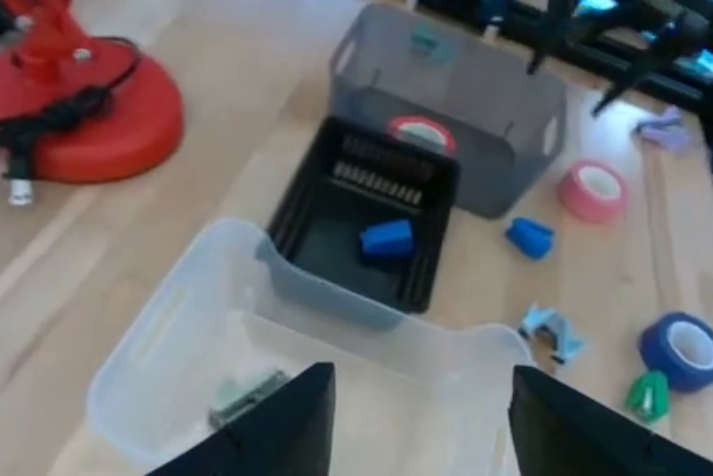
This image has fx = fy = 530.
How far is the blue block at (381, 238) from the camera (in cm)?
39.8
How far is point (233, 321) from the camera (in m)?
0.352
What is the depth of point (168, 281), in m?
0.269
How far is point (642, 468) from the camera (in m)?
0.064
